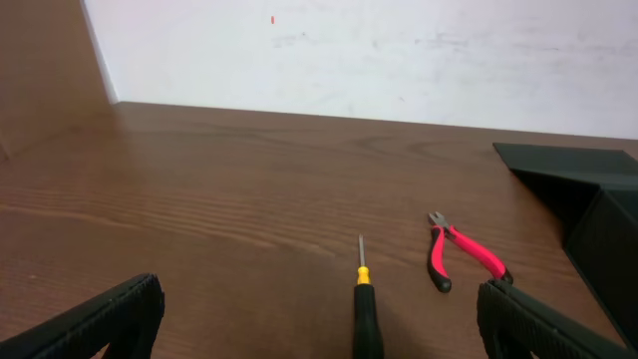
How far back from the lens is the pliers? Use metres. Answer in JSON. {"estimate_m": 0.353}
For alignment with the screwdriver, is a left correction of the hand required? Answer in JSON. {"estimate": false}
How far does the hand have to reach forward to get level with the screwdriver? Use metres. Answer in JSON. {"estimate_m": 0.092}
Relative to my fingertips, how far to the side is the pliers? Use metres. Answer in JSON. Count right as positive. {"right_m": 0.134}
